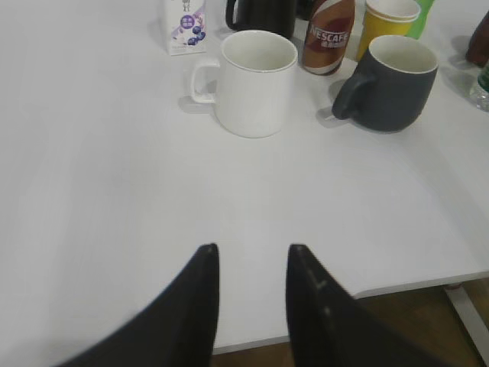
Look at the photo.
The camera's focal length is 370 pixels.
Along the gripper's forward direction, how far do the fingertips have left to the white cup at (257, 63)? Answer: Approximately 355 mm
Before grasping, in my camera's picture, do I need to go up or down to point straight at the white cup at (257, 63)? Answer: Up
